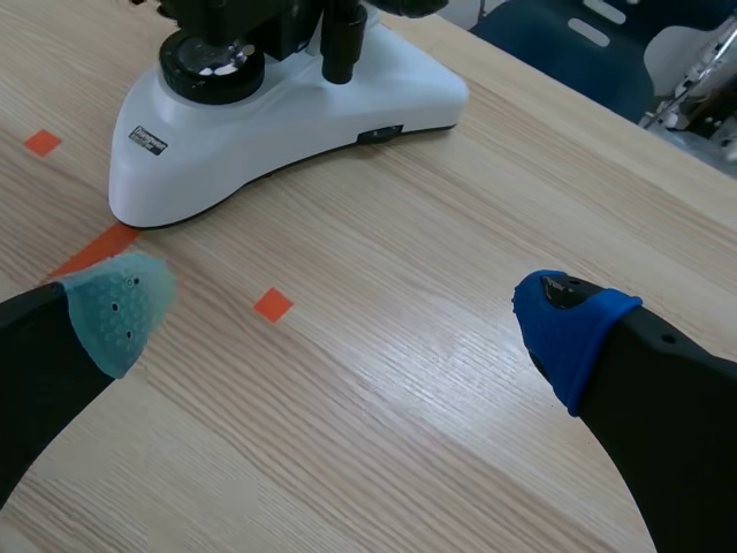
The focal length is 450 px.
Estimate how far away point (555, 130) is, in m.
0.449
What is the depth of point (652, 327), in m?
0.081
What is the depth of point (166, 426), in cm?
25.6
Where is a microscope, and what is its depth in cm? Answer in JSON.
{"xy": [259, 86], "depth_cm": 29.4}
